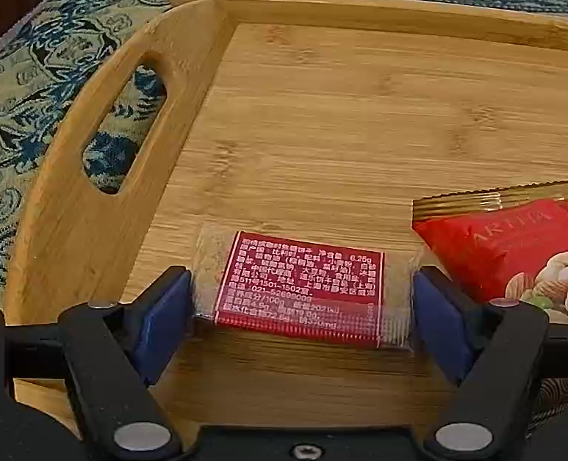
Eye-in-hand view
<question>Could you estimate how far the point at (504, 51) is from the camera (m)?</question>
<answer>0.275 metres</answer>
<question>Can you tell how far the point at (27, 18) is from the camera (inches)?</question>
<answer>14.9 inches</answer>
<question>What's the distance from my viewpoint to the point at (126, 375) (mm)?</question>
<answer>79 millimetres</answer>
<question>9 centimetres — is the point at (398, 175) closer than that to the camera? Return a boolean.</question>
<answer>False</answer>
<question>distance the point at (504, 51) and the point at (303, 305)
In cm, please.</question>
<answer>21.2 centimetres</answer>
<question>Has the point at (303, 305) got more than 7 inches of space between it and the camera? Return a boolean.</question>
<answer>False</answer>
